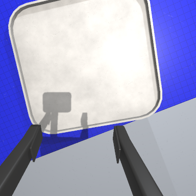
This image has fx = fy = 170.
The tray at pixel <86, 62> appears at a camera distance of 15.3 inches.
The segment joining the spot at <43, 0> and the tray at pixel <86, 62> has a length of 6.5 inches.
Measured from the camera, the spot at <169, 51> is 15.5 inches away.
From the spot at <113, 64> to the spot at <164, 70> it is 4.7 inches.
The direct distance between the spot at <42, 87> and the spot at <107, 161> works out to 46.4 inches.
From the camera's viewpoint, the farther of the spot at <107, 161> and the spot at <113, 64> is the spot at <107, 161>.
